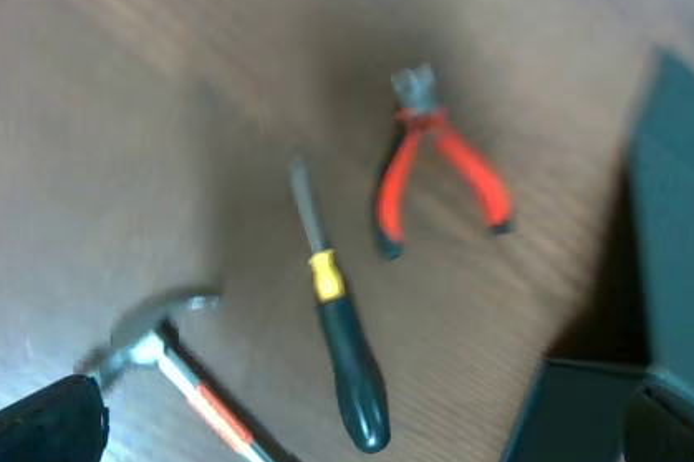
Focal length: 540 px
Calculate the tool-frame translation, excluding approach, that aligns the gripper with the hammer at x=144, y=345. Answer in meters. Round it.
Left 0.10m, down 0.08m.
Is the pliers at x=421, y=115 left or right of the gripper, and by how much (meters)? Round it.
Right 0.03m.
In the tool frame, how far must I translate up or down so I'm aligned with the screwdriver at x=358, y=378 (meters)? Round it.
Down 0.11m.
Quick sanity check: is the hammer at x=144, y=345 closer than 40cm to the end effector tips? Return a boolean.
True
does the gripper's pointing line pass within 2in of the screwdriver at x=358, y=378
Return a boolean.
False
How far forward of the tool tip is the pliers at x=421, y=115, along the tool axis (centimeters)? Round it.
22cm.
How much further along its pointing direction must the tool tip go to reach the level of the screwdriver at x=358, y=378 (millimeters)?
128mm.
